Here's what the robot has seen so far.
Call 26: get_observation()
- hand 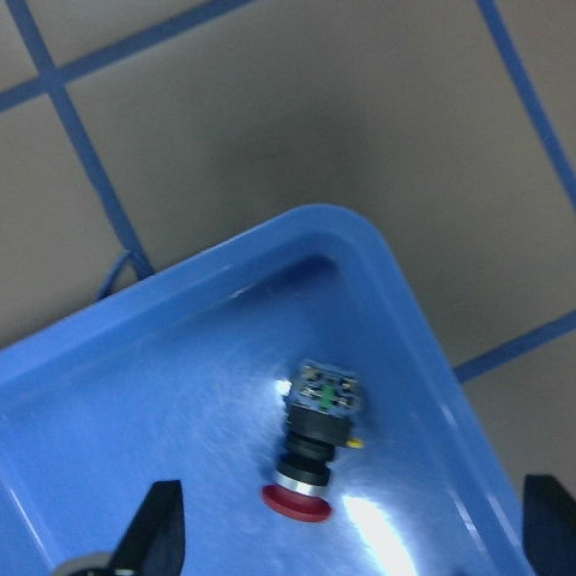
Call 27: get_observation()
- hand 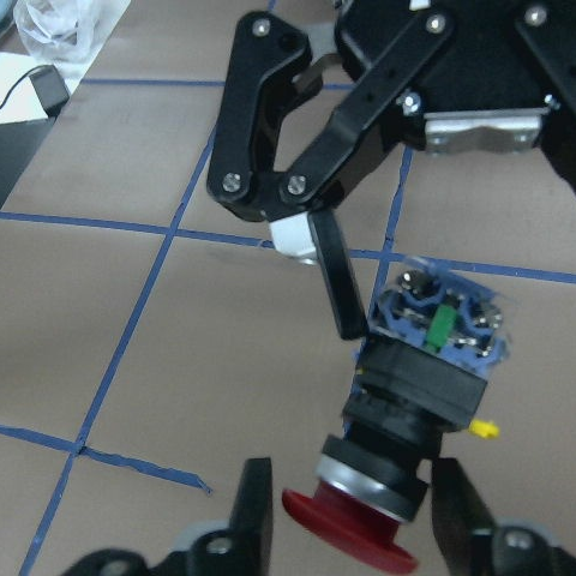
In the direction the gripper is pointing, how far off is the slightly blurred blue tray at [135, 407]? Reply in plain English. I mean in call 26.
For the fingertips to be even with the slightly blurred blue tray at [135, 407], the arm must advance 5.0 inches.
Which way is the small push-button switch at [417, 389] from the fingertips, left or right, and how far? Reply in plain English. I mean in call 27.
The left/right gap between the gripper fingers and the small push-button switch at [417, 389] measures 0.7 inches to the right.
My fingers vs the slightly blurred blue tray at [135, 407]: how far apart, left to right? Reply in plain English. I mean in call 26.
The arm's lateral step to align the jaws with the slightly blurred blue tray at [135, 407] is 4.0 inches to the left.
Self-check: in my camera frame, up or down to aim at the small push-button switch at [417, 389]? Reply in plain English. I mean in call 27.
Going by the hand-eye camera, the hand must shift toward the small push-button switch at [417, 389] up.
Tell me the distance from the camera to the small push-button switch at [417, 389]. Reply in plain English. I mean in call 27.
By my estimate, the small push-button switch at [417, 389] is 5.7 inches from the camera.
